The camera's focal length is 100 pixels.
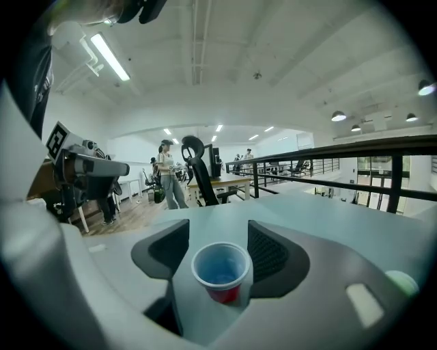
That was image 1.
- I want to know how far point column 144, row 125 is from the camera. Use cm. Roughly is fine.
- 242 cm
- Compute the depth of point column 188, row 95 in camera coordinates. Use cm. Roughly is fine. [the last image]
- 253 cm
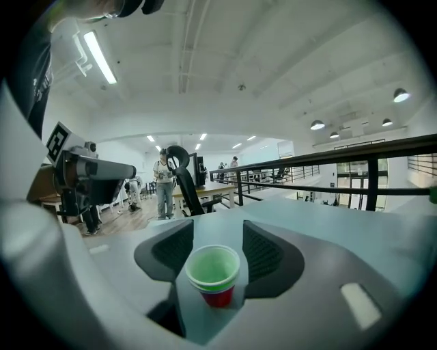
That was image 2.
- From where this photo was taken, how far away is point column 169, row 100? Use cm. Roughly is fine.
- 248 cm
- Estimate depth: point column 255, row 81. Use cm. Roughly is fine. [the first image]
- 259 cm
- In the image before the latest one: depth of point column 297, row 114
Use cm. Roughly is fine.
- 320 cm
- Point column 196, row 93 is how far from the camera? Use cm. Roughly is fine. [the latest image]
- 269 cm
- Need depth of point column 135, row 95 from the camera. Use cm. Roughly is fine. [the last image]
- 210 cm
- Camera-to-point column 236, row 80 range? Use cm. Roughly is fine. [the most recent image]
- 249 cm
